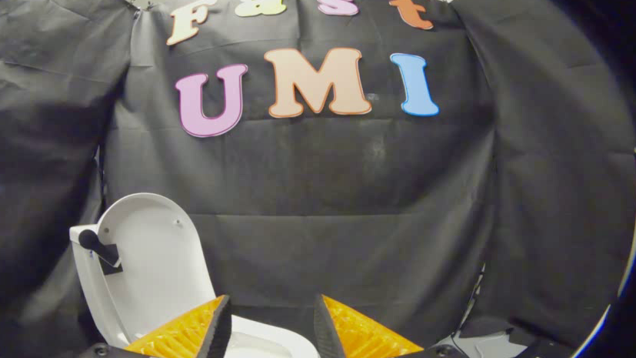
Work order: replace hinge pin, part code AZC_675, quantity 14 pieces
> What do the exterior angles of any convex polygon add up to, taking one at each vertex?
They always add up to 360 degrees.
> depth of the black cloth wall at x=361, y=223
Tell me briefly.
Maybe 0.795 m.
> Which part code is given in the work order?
AZC_675
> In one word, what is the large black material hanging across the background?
Cloth
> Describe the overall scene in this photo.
Two gripper fingers with yellow-orange inner surfaces reach in from the bottom of the view, near a white object with a raised oval part at the lower left. Behind them hangs a wrinkled black cloth decorated with colourful letters.
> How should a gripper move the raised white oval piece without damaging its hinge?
Hold its edge and swing it gently
